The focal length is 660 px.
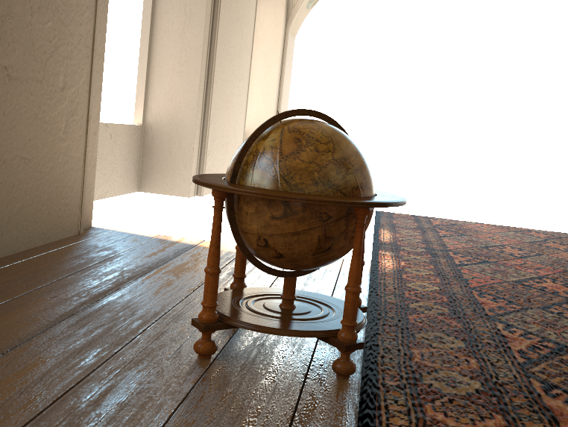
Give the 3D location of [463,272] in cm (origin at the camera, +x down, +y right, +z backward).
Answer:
(62, 188, -688)

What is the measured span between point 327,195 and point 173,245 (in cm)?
366

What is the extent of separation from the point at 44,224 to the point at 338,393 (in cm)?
392

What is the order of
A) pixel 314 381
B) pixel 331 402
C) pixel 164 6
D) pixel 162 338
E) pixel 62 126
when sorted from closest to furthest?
pixel 331 402 < pixel 314 381 < pixel 162 338 < pixel 62 126 < pixel 164 6

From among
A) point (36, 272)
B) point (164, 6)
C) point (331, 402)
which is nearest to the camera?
point (331, 402)

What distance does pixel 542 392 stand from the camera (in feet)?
11.9

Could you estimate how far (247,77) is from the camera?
14.3 meters

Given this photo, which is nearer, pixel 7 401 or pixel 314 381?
pixel 7 401

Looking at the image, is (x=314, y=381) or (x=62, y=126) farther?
(x=62, y=126)

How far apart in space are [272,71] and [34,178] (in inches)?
528

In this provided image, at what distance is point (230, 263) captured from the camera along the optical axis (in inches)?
248

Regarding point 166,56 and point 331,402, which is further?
point 166,56

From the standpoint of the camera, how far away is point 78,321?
164 inches

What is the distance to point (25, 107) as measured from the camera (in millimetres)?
5700

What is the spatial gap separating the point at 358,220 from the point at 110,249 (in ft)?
11.6

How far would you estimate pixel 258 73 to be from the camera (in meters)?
18.8

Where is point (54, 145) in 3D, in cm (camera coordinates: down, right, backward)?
(-64, -215, -627)

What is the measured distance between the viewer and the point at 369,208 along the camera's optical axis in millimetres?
3507

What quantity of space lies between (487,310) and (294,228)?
254 centimetres

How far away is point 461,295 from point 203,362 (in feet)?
9.73

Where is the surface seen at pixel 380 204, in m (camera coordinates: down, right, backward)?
(-0.05, 0.51, -3.51)

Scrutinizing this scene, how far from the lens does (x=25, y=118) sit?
5.72m

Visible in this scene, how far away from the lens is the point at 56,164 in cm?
636
